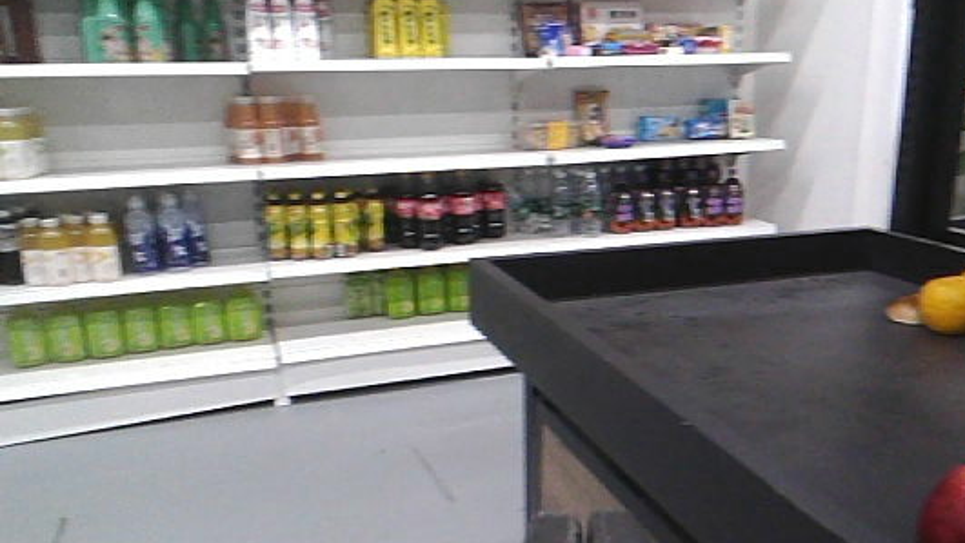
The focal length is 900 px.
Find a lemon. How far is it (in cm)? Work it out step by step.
Pixel: (955, 302)
Endpoints: (954, 276), (954, 333)
Apparent size = 333 - 276 = 57 px
Real size ≈ 7.3 cm
Depth = focal length × real size / apparent size = 900 × 7.3 / 57 = 115.3 cm
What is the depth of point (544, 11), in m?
2.972
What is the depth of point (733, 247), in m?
1.416
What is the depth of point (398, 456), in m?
2.391
